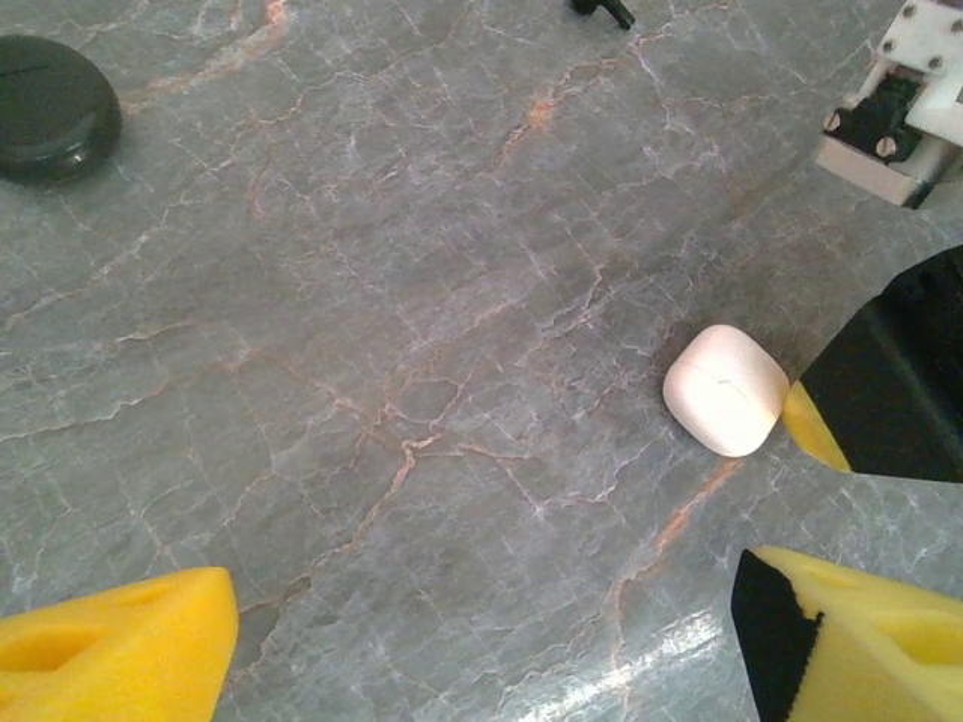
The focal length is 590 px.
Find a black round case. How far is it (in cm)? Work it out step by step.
Pixel: (53, 106)
Opposite edges: (60, 44), (60, 182)
Span in pixels = 182 − 44 = 138 px
Physical span ≈ 4.6 cm
Depth = focal length × physical span ÷ span in pixels = 590 × 4.6 ÷ 138 = 19.7 cm
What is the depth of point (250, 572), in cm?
19.3
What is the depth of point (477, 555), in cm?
21.1
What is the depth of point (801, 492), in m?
0.247
